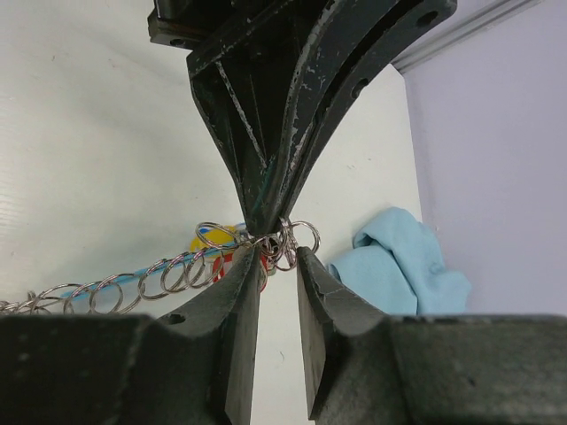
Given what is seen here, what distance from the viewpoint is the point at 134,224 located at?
0.268m

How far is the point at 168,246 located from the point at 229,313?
22.3cm

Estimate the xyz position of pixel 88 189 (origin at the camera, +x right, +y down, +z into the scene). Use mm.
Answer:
(-142, -18, 249)

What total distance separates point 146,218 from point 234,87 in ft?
0.554

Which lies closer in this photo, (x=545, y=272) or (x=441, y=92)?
(x=545, y=272)

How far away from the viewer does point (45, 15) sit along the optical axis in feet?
0.838

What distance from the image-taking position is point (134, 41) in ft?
0.999

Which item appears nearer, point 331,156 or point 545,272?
point 331,156

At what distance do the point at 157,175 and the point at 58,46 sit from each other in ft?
0.386

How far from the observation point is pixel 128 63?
29.5 cm

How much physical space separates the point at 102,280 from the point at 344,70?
214 mm

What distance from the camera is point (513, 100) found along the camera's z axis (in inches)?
24.84

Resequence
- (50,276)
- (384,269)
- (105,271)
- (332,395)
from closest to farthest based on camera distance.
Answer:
1. (332,395)
2. (50,276)
3. (105,271)
4. (384,269)

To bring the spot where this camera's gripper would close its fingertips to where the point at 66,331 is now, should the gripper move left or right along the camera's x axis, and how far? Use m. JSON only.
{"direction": "left", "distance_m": 0.019}

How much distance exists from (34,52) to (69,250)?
5.66 inches

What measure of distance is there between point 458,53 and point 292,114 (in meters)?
0.774

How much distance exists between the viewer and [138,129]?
11.35 inches

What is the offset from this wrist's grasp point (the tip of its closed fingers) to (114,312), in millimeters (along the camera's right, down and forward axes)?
(-117, 52, 92)

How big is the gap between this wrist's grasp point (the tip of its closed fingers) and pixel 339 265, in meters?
0.275

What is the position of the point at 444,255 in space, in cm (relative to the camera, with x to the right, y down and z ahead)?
(30.7, 8.0, 65.8)

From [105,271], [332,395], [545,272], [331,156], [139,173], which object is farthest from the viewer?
[545,272]

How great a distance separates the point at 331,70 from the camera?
119 millimetres

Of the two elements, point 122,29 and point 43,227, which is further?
point 122,29

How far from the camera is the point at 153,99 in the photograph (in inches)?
12.03

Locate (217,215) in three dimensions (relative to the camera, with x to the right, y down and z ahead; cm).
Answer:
(-6.2, 0.2, 32.7)

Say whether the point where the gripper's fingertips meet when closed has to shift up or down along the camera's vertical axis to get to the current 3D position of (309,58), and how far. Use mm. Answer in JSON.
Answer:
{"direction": "up", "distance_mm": 66}

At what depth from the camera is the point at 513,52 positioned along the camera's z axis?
651 mm
